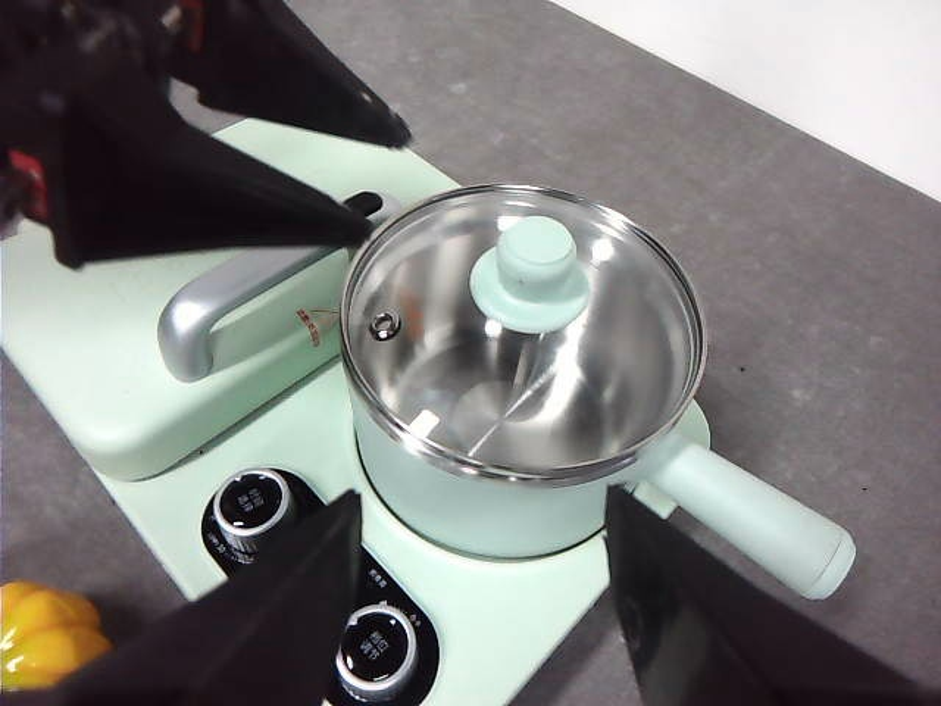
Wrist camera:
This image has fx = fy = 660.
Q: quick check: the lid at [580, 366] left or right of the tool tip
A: That's right.
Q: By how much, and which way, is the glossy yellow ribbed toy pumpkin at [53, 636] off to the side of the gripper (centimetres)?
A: Estimate: 18.4 cm left.
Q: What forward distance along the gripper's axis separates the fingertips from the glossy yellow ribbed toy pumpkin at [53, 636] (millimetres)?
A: 116 mm or so.
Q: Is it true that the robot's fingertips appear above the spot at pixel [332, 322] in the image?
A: No.
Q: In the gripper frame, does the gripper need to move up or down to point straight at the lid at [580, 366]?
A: It's down.
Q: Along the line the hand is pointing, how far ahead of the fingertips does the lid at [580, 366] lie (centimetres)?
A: It's 21.1 cm.
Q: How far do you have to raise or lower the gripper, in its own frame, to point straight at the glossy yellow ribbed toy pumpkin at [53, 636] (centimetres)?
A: The gripper should go 14.4 cm down.
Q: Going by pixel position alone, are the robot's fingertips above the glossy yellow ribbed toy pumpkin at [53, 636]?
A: Yes.
